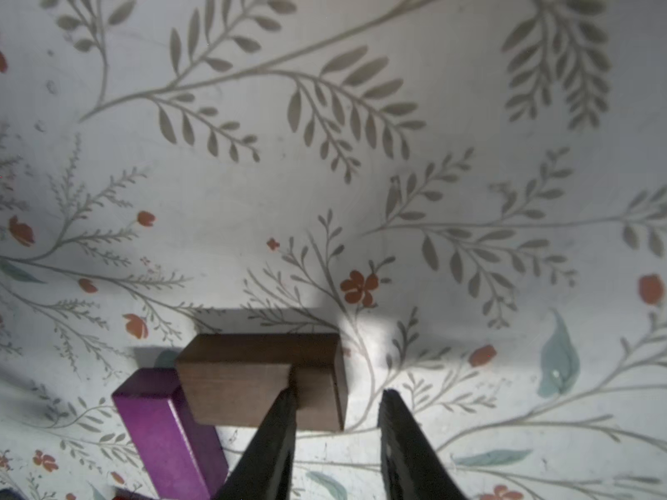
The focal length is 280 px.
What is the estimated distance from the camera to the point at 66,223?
11.0cm

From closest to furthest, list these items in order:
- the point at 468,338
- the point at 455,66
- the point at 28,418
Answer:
1. the point at 455,66
2. the point at 468,338
3. the point at 28,418

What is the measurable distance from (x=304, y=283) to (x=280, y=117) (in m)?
0.050

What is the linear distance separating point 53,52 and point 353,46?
0.308 feet

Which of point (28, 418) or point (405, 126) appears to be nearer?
point (405, 126)

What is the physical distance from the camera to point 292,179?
3.46 inches

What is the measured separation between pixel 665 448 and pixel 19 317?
263 mm

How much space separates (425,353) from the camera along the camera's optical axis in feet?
0.326

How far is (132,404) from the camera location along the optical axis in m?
0.115

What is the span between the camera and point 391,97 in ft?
0.247

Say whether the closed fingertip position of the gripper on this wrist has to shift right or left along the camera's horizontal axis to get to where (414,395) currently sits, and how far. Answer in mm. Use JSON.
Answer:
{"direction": "right", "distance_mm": 28}

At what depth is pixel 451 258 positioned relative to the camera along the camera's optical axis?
0.087 meters

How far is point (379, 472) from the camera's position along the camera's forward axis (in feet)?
0.405

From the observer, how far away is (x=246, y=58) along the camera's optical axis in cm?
7.9

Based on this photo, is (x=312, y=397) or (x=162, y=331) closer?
(x=312, y=397)

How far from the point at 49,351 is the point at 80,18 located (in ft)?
0.438

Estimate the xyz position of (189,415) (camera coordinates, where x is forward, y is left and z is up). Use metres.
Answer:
(0.118, 0.059, -0.063)

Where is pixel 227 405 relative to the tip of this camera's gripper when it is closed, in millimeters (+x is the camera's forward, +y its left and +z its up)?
(9, 42, -4)

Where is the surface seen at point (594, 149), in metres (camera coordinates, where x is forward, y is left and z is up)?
(0.070, -0.068, 0.024)

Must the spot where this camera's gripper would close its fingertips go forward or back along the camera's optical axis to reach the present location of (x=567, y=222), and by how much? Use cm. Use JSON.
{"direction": "back", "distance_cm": 1.9}

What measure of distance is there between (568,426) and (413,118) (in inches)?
4.49

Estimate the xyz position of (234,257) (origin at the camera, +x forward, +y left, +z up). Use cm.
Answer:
(10.1, 3.5, -0.2)

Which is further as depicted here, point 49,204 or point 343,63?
point 49,204

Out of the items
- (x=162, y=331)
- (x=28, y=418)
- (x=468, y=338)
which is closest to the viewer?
(x=468, y=338)

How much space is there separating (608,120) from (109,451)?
24.5 centimetres

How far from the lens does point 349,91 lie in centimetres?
7.7

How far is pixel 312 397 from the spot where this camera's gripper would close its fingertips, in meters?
0.011
